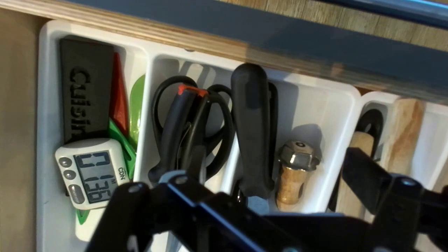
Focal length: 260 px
Please identify which of the knife and the wood-and-metal stopper is nearest the camera.
the knife
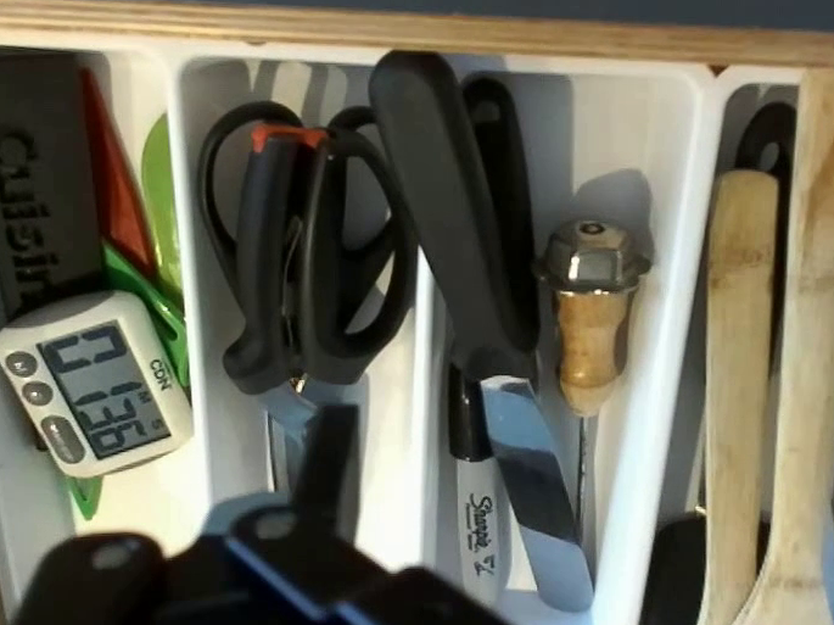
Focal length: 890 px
Please identify which of the knife and the timer is nearest the camera.
the knife
